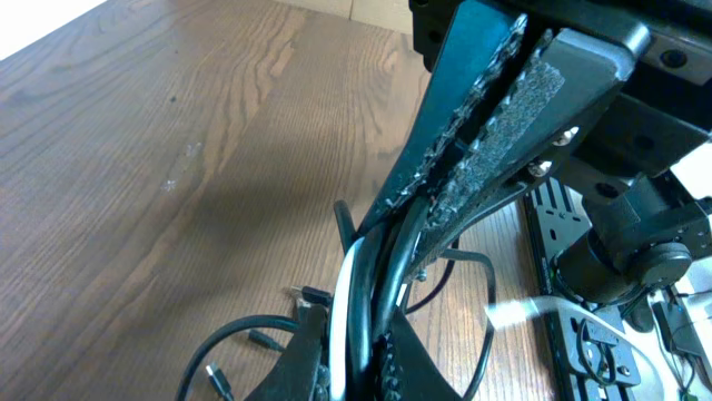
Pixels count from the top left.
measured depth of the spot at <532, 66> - 91 mm
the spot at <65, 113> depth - 446 mm
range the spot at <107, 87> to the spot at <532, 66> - 570 mm
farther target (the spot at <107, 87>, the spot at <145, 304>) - the spot at <107, 87>
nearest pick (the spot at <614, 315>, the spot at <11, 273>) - the spot at <11, 273>
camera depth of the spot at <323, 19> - 745 mm
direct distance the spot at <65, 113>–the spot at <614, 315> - 672 mm
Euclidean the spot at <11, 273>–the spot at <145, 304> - 118 mm
